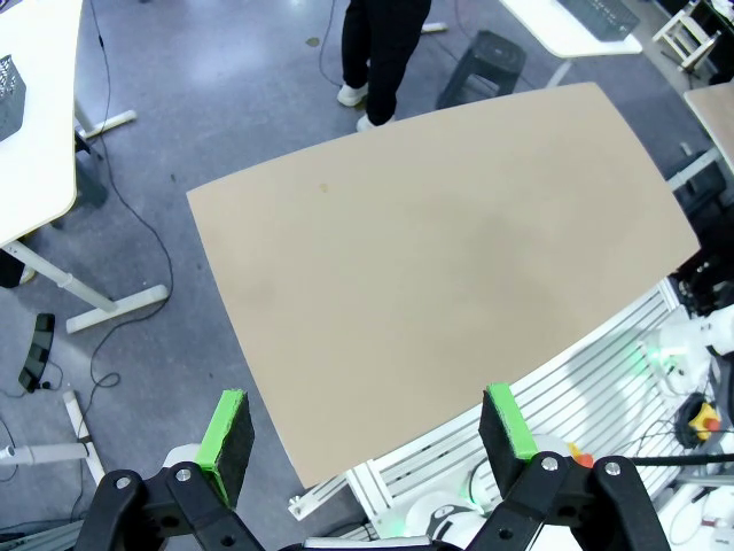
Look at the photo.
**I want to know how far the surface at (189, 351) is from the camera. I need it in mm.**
Around 1524 mm

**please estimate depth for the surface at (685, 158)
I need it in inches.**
Around 89.2 in

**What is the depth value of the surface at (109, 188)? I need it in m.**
Around 1.686 m

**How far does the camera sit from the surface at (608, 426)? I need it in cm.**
Around 87.3 cm

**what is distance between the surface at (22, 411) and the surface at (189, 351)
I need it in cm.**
Around 89.2 cm

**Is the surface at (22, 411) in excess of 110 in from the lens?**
Nope

